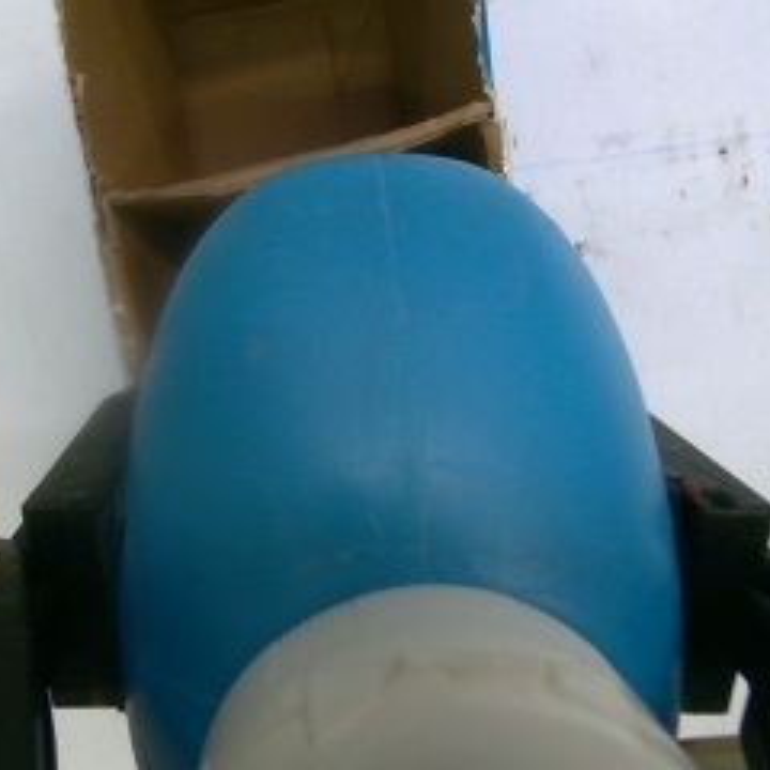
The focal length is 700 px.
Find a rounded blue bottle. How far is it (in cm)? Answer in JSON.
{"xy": [393, 421], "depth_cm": 6.5}
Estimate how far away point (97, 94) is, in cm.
18.0
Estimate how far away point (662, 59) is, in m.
0.311
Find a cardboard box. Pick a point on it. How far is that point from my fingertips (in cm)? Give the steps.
Where the fingertips would meet: at (355, 432), depth ≈ 11.4 cm
Cardboard box: at (232, 88), depth ≈ 31.6 cm
Ahead = object depth - fingertip depth = 31.6 - 11.4 = 20.2 cm
Right of the fingertips ≈ -3.8 cm
Down from the fingertips ≈ -14.3 cm
Distance = sqrt(ahead^2 + right^2 + down^2) = sqrt(20.2^2 + (-3.8)^2 + (-14.3)^2) = 25.0 cm
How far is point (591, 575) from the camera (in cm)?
6.3
